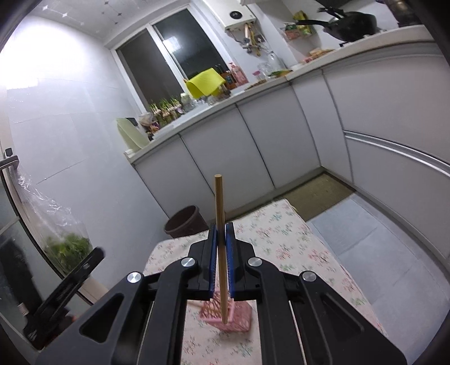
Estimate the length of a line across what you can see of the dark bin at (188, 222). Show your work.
True span ≈ 22.9 cm
Edge pixels: (166, 233), (201, 216)
Apparent span = √((201 − 166)² + (233 − 216)²) = 39 px
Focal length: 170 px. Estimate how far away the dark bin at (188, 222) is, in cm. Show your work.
Depth = focal length × true span / apparent span = 170 × 22.9 / 39 = 99.8 cm
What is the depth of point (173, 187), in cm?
116.0
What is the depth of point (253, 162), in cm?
111.5
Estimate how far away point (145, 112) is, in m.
1.54
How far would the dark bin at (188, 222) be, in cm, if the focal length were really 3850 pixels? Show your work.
Depth = focal length × true span / apparent span = 3850 × 22.9 / 39 = 2260.6 cm
